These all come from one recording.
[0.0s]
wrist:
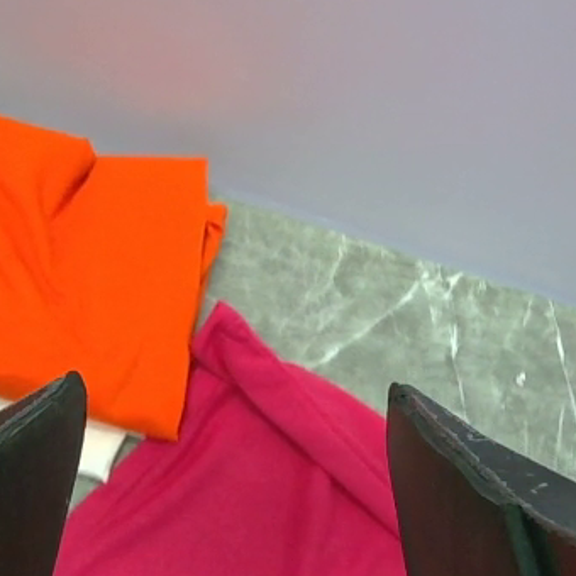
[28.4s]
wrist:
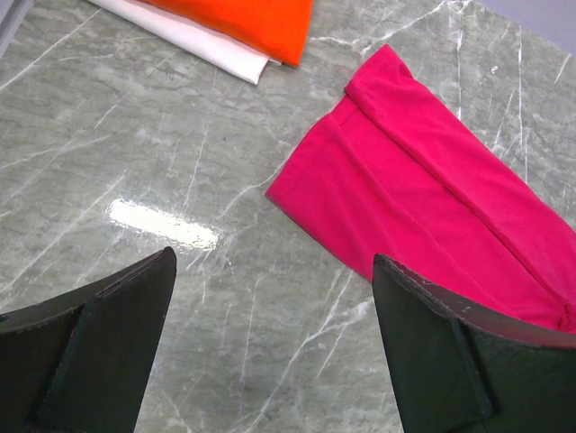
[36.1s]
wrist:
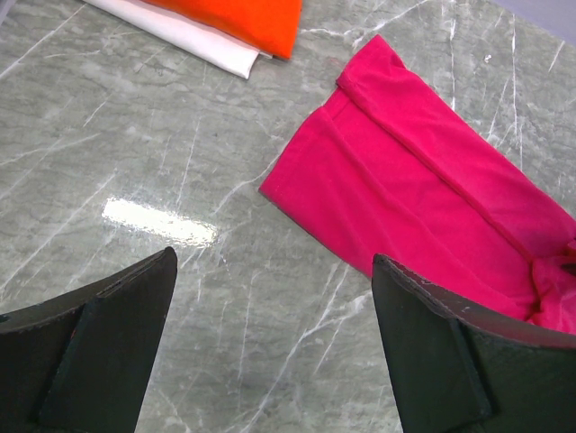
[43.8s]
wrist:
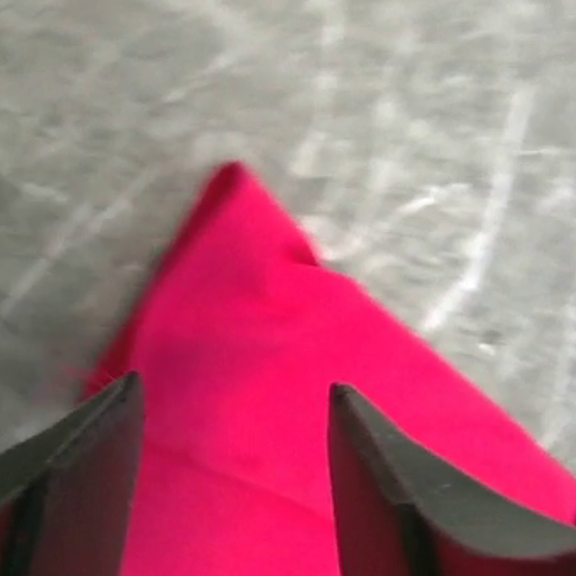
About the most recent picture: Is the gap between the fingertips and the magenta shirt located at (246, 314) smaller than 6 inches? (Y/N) Y
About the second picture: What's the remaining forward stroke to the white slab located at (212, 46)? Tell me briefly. 11 inches from the fingertips.
